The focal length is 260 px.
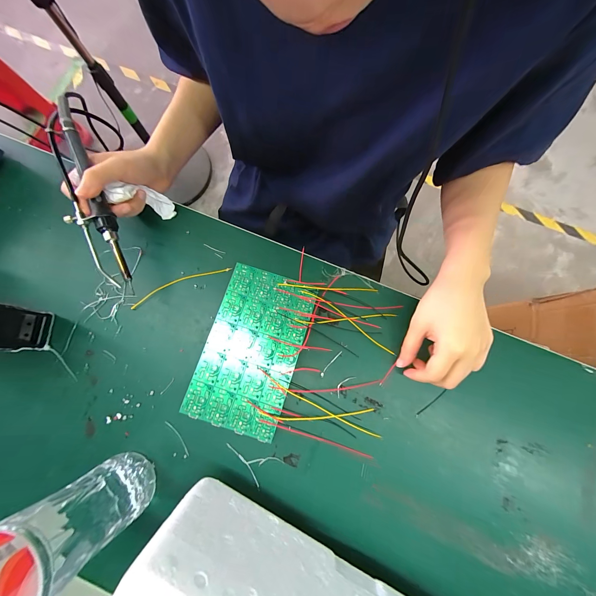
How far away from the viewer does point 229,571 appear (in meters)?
0.169

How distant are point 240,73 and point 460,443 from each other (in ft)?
1.441

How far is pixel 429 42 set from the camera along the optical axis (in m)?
0.187

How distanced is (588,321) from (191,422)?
2.837 feet

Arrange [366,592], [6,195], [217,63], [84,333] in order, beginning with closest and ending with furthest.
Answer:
[366,592] → [217,63] → [84,333] → [6,195]

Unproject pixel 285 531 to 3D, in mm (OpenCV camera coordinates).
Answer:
(-11, 201, 226)

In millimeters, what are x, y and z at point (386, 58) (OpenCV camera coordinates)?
(71, -192, 210)

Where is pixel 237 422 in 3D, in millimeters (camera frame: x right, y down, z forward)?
(-64, 131, 276)

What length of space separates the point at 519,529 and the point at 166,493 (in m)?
0.365

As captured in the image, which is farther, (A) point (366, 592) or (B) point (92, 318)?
(B) point (92, 318)

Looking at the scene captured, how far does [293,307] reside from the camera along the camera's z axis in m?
0.303

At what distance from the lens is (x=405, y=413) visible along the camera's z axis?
292 mm

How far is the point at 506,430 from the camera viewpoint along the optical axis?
291 millimetres

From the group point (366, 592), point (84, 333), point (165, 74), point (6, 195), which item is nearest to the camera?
point (366, 592)

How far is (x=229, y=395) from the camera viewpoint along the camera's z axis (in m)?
0.282

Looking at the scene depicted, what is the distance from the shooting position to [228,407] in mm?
279

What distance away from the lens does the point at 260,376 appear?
0.287 m

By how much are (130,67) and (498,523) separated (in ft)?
6.576

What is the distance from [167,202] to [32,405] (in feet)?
0.917

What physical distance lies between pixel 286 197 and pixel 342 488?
0.401 metres

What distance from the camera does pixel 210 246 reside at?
0.332 metres

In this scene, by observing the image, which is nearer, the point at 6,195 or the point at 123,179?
the point at 123,179

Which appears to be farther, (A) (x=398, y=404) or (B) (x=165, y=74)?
(B) (x=165, y=74)
